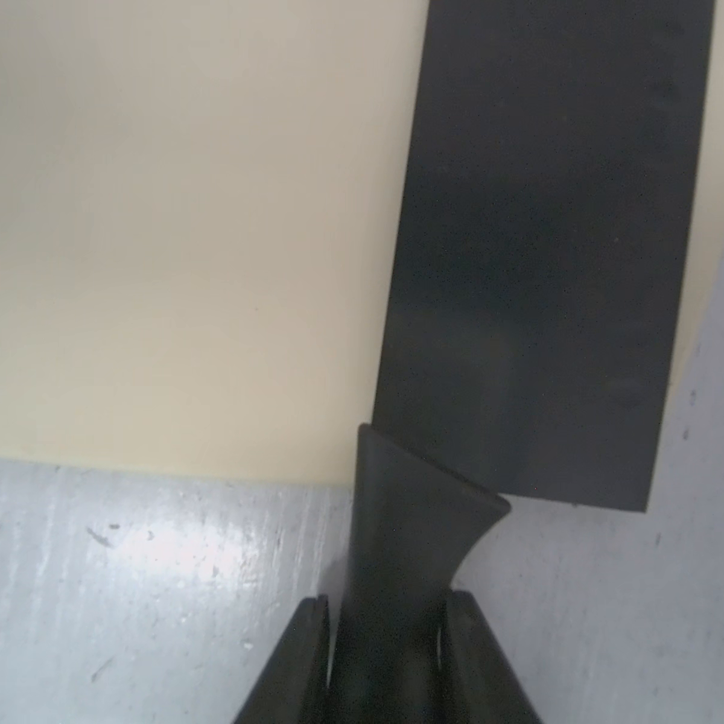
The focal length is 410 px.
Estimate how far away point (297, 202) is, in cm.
9.4
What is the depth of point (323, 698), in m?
0.084
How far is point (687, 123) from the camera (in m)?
0.096
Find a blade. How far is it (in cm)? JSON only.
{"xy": [537, 282], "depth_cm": 9.5}
